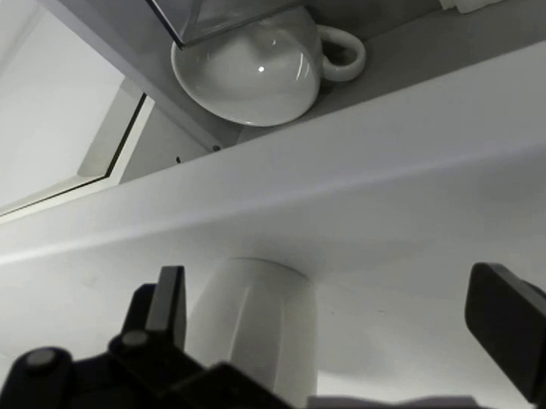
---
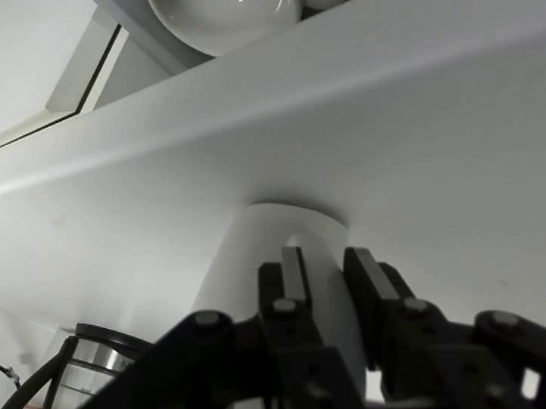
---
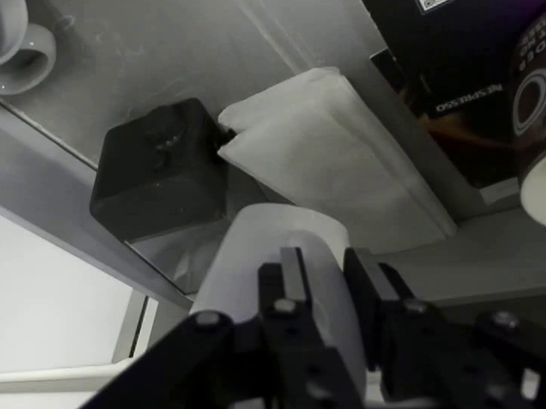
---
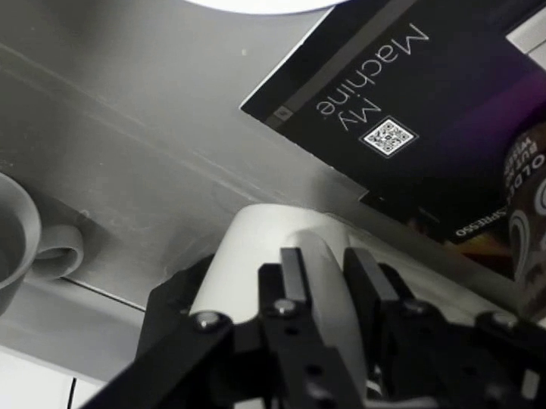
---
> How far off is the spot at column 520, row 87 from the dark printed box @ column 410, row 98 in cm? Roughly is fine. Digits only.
4
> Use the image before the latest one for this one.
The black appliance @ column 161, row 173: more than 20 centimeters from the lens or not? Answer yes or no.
Yes.
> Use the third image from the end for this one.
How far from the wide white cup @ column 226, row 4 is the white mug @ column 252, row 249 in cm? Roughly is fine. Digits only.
22
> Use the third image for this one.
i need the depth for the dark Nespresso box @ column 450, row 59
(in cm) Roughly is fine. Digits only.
31
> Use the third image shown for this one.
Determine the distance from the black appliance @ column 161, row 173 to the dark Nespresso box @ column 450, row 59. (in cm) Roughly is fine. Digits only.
18
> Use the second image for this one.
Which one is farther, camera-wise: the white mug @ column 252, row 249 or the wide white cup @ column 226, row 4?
wide white cup
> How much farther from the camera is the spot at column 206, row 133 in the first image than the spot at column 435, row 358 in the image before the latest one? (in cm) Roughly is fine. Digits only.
28
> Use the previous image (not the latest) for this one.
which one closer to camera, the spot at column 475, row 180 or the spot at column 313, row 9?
spot at column 313, row 9
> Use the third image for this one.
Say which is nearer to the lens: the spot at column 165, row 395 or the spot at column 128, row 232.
spot at column 165, row 395
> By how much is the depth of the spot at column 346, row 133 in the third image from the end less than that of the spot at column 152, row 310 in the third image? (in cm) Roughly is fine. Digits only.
37
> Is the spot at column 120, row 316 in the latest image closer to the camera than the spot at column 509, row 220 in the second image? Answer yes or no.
No.
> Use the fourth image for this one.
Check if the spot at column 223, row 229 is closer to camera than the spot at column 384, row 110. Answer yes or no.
No.
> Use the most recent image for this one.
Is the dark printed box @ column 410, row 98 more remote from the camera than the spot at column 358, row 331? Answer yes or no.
Yes.
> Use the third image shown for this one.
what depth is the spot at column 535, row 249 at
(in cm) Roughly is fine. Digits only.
39
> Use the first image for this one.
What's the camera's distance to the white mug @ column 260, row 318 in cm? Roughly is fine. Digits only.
18
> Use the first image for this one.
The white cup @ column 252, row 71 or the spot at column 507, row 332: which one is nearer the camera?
spot at column 507, row 332
